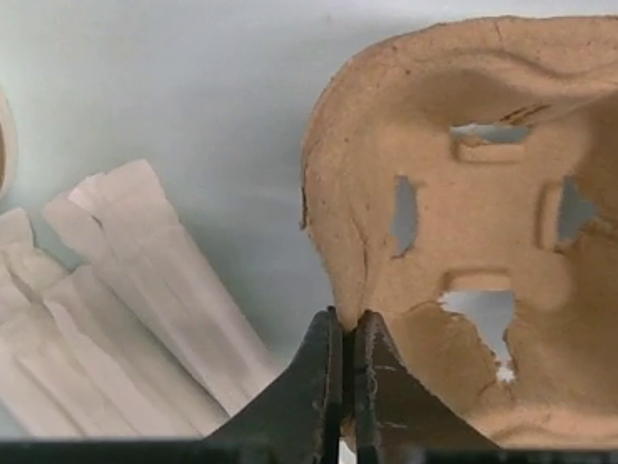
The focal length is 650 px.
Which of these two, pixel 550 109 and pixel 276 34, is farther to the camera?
pixel 276 34

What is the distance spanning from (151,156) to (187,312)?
0.141 feet

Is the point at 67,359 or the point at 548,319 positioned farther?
the point at 67,359

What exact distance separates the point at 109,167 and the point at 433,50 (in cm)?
9.6

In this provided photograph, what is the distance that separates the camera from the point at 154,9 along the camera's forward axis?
0.535 ft

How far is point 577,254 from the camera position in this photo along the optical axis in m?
0.162

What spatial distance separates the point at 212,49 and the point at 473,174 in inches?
2.82

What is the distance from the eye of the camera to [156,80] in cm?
16.8

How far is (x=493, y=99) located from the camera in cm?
13.2

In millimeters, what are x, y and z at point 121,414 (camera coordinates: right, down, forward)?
(-53, 52, 187)

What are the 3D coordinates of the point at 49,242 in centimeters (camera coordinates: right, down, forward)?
(-7.0, 0.3, 18.1)

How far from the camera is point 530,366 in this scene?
14.8 cm

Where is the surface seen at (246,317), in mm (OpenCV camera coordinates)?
(-17, 24, 185)

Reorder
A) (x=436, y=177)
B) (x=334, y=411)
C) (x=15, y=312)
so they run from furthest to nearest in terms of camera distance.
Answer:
(x=15, y=312) → (x=436, y=177) → (x=334, y=411)

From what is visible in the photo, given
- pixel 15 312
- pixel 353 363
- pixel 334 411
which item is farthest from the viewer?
pixel 15 312

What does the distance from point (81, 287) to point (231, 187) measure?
1.93 inches

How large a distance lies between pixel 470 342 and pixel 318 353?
55 millimetres

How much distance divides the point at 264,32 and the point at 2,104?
68 mm

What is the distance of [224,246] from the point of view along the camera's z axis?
180mm

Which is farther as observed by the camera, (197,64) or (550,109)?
(197,64)

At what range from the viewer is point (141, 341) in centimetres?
18.4

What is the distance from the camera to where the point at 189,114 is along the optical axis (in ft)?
0.559

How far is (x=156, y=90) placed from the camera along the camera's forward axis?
0.554 ft
